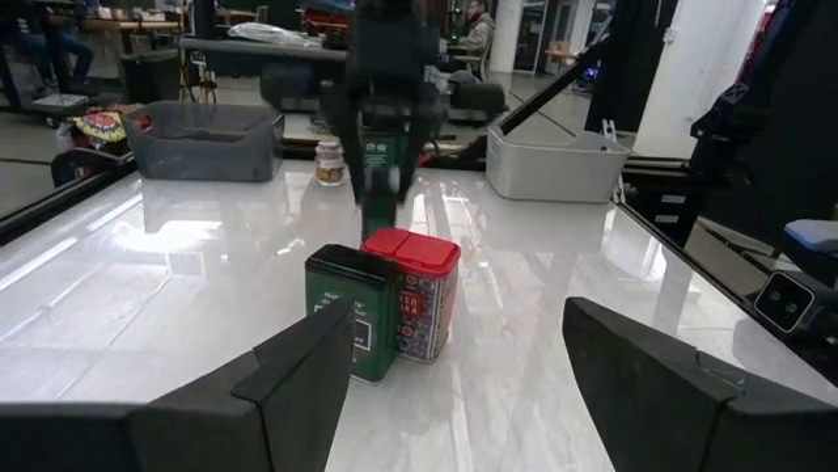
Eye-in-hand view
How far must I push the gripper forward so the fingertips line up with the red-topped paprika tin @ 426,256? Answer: About 17.0 cm.
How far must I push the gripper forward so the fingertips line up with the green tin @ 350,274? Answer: About 14.2 cm.
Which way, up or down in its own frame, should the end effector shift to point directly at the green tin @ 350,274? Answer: Down.
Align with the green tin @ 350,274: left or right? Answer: Left.
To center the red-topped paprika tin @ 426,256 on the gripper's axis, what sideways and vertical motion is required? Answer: 0.8 cm to the left, then 5.3 cm down.
